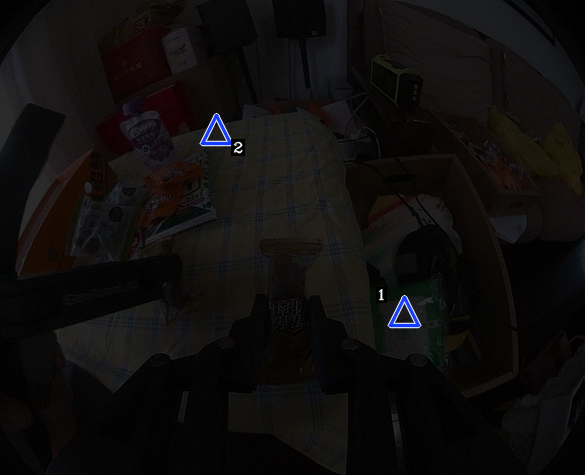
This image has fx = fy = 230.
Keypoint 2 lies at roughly 32 centimetres from the camera.
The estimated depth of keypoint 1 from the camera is 29 centimetres.
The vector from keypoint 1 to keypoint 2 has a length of 41 centimetres.
